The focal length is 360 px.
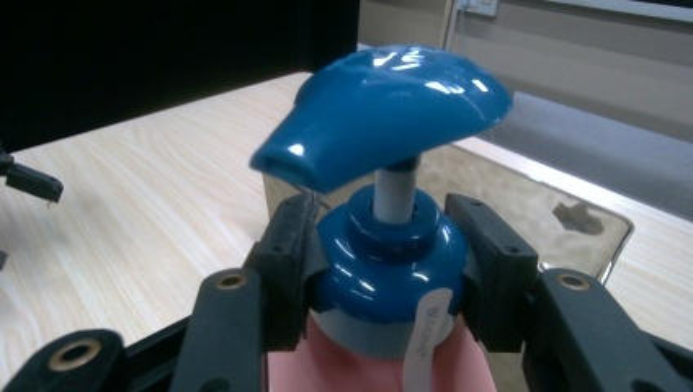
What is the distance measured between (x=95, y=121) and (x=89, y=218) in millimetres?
715

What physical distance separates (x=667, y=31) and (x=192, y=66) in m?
1.539

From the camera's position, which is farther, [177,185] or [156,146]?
[156,146]

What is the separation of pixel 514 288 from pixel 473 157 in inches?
11.43

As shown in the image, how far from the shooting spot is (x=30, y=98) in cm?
77.9

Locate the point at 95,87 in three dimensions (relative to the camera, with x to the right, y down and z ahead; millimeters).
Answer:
(-622, -270, 876)

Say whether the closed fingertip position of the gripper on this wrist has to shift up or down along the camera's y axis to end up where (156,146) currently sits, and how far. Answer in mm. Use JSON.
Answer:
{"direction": "up", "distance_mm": 72}

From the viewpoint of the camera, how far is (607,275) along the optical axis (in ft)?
0.737

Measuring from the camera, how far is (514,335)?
0.068 metres

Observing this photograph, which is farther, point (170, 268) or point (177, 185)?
point (177, 185)

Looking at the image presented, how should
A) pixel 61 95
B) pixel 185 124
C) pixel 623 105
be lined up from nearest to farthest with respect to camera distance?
1. pixel 185 124
2. pixel 61 95
3. pixel 623 105

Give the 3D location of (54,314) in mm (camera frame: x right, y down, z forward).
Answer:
(-223, 91, 270)

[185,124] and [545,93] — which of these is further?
[545,93]

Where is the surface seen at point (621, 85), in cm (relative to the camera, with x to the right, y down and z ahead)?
(102.5, -40.9, 130.9)

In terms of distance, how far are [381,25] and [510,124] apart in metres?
0.928

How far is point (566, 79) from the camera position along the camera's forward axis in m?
1.417

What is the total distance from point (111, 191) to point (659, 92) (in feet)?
5.437

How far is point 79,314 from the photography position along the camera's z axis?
0.271 m

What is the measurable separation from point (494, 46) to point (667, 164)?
1.111 metres

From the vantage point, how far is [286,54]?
1375 millimetres

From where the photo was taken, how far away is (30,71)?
0.759m

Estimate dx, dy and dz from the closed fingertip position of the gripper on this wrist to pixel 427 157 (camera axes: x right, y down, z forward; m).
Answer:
(0.077, -0.047, 0.261)

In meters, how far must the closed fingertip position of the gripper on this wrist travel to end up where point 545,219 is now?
0.259

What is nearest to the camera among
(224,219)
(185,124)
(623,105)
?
(224,219)

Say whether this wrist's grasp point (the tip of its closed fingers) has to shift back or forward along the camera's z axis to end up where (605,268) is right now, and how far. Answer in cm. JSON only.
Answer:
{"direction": "forward", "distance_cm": 11.7}

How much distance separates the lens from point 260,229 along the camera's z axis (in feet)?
1.148

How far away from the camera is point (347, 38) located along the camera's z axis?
1311 mm
